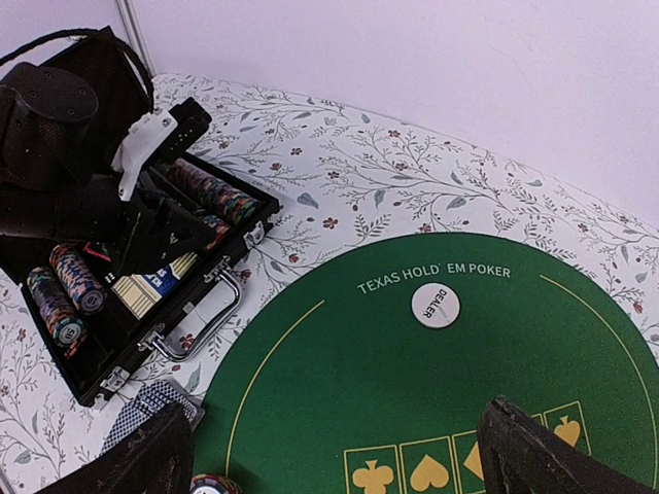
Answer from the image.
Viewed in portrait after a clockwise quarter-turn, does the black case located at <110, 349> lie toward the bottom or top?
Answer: Top.
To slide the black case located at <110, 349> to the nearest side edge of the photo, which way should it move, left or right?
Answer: Left.
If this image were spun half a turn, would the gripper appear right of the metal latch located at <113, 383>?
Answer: No.
